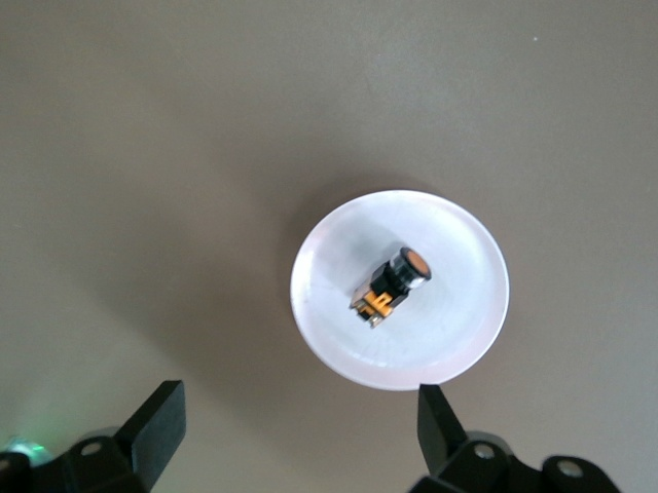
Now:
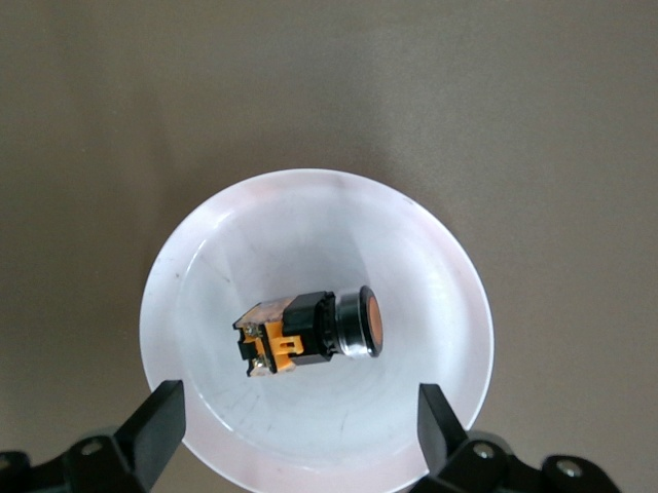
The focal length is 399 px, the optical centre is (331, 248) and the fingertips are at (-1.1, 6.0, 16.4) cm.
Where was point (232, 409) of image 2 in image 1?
[378, 353]
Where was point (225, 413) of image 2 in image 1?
[376, 358]
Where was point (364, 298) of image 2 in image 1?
[404, 254]
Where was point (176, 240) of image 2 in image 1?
[295, 284]
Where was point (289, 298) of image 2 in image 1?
[369, 278]
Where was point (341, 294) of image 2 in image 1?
[393, 259]
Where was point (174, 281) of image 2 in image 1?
[306, 305]
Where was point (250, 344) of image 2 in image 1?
[363, 312]
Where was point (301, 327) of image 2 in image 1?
[383, 287]
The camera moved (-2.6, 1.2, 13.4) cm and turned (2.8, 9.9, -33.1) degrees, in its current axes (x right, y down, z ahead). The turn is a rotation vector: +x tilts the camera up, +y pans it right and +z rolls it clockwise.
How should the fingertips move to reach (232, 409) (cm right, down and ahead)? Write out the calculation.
In image 1: (378, 353)
Lens distortion: small
Without the rotation = (378, 353) rotated by (-2.8, -9.9, 33.1) degrees = (241, 363)
Shift in y = 363 - 409 = -46 px
Pixels from centre = 363 - 248 = 115 px
Depth = (focal length * move down - pixels from centre * move ahead) / shift = (399 * 1.2 - 115 * 13.4) / (-46) = (478.8 - 1541) / (-46) = -1062.2 / (-46) = 23.1 cm
Right of the camera = (x - centre x) * depth / focal length = (232 - 331) * 23.1 / 399 = -5.7 cm
Down from the camera = (y - centre y) * depth / focal length = (409 - 248) * 23.1 / 399 = 9.3 cm
From the fingertips = (right, down, depth) - fingertips = (-5.7, 9.3, 23.1) - (-1.1, 6.0, 16.4) = (-4.6, 3.3, 6.7) cm
Between the fingers? no
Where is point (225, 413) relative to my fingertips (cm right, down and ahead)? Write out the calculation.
In image 1: (376, 358)
Lens distortion: small
Without the rotation = (376, 358) rotated by (-2.8, -9.9, 33.1) degrees = (236, 367)
Shift in y = 367 - 413 = -46 px
Pixels from centre = 367 - 248 = 119 px
Depth = (focal length * move down - pixels from centre * move ahead) / shift = (399 * 1.2 - 119 * 13.4) / (-46) = (478.8 - 1594.6) / (-46) = -1115.8 / (-46) = 24.3 cm
Right of the camera = (x - centre x) * depth / focal length = (225 - 331) * 24.3 / 399 = -6.5 cm
Down from the camera = (y - centre y) * depth / focal length = (413 - 248) * 24.3 / 399 = 10.0 cm
From the fingertips = (right, down, depth) - fingertips = (-6.5, 10.0, 24.3) - (-1.1, 6.0, 16.4) = (-5.4, 4.0, 7.9) cm
Between the fingers? no
